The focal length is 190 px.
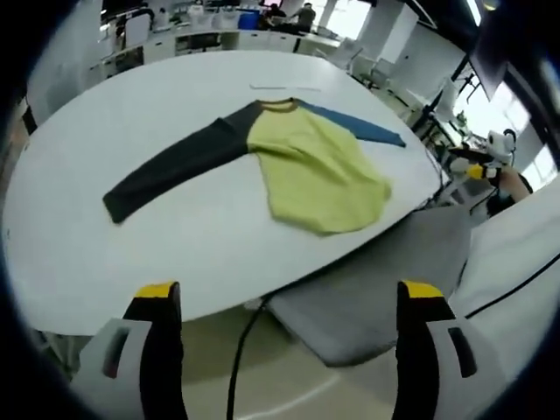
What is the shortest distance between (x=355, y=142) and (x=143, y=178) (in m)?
0.51

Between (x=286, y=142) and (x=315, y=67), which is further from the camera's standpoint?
(x=315, y=67)

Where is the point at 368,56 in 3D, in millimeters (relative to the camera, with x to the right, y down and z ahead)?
(1706, -3139, 2652)

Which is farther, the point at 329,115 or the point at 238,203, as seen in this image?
the point at 329,115

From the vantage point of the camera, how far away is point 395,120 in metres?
0.74

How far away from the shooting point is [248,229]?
0.945 feet

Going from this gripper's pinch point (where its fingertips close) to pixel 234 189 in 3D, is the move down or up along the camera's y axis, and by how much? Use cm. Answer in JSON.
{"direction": "up", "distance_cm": 8.0}

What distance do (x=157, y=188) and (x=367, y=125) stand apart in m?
0.66

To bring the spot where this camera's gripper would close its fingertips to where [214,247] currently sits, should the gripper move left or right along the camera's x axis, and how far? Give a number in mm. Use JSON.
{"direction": "left", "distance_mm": 107}

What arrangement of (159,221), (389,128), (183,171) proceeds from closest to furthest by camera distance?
(159,221) → (183,171) → (389,128)

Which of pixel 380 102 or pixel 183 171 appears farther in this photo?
pixel 380 102

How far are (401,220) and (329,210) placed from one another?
8.62 inches

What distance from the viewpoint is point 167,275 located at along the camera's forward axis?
21.7 centimetres

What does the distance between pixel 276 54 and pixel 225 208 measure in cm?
109.3

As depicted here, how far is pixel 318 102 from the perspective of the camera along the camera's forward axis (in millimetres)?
573

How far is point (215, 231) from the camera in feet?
0.89

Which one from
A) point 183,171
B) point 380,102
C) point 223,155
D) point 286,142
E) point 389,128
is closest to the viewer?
point 183,171

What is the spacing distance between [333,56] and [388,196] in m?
2.37

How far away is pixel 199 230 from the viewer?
26.6 cm

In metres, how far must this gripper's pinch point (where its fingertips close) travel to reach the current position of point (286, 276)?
0.15

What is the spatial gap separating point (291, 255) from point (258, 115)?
365mm

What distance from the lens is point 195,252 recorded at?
24.7 cm

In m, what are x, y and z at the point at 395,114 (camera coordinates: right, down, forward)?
(0.578, -0.494, 0.786)

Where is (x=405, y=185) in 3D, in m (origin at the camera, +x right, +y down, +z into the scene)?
(0.347, -0.060, 0.464)

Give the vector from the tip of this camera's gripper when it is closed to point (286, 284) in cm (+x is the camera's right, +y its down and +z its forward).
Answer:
(0.1, 6.6, 13.4)

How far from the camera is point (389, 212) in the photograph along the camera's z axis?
0.39 m

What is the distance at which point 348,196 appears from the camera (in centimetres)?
36.8
